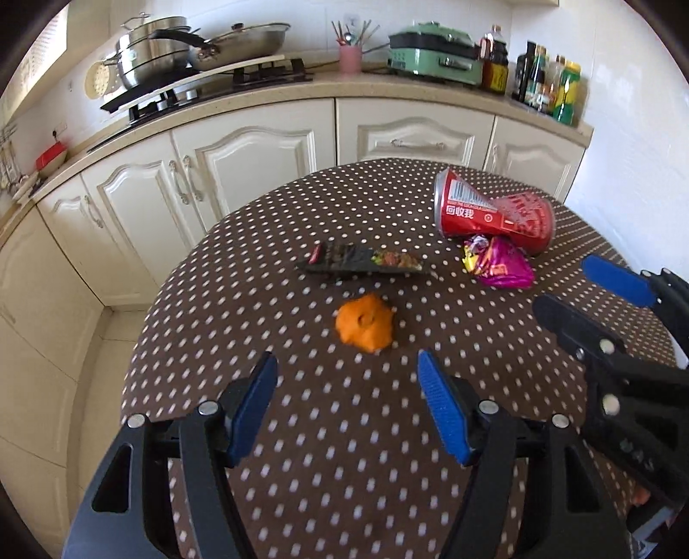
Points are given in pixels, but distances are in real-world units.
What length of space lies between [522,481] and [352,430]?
0.105 metres

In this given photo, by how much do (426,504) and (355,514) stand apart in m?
0.035

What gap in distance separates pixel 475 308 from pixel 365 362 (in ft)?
0.288

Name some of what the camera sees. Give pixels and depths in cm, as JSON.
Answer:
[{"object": "magenta wrapper", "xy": [501, 264], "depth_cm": 16.5}, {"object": "flat dark snack wrapper", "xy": [361, 260], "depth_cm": 18.2}, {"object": "brown polka-dot cloth", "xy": [267, 266], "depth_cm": 19.8}, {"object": "crushed red can", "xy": [495, 210], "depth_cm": 16.2}, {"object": "orange peel", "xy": [364, 322], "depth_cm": 15.4}]

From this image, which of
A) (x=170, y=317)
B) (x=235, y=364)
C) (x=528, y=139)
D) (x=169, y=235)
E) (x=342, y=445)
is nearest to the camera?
(x=342, y=445)

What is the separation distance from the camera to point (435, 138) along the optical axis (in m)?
0.548

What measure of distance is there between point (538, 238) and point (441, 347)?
0.113m

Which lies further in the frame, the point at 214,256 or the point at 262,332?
the point at 214,256

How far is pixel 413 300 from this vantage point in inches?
6.99

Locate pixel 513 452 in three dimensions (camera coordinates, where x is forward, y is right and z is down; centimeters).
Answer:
(5.0, 4.4, 4.4)

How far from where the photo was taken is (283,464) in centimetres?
10.9

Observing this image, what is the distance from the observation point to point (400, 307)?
17.4 cm

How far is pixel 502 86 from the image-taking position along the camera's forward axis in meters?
0.597

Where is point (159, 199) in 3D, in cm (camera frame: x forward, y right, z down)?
(59.6, -54.3, -25.4)

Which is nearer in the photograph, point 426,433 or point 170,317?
point 426,433

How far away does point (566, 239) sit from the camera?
22.5 cm

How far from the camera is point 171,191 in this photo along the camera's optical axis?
0.585 m

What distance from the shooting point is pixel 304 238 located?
220mm
